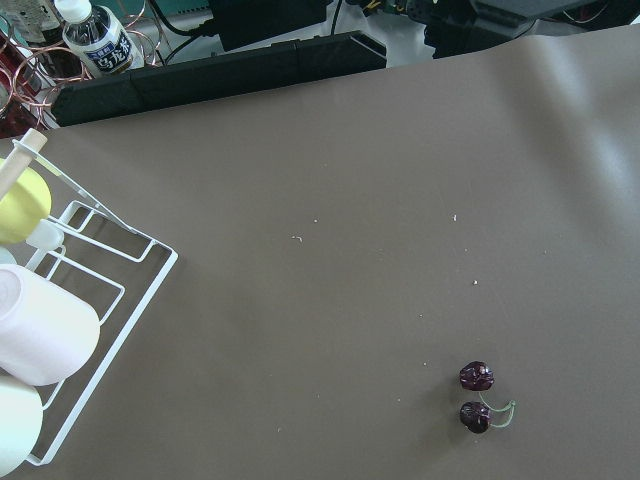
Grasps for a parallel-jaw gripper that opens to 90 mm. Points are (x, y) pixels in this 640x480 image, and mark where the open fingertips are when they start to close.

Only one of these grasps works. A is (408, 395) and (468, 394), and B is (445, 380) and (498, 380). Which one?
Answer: B

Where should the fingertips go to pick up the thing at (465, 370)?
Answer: [[448, 386], [495, 370]]

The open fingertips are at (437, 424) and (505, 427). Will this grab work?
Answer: Yes

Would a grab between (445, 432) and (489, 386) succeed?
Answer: No

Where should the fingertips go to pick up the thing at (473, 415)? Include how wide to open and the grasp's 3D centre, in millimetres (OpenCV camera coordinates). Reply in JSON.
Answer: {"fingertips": [[451, 414], [491, 420]], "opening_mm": 36, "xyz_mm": [135, 157, 417]}

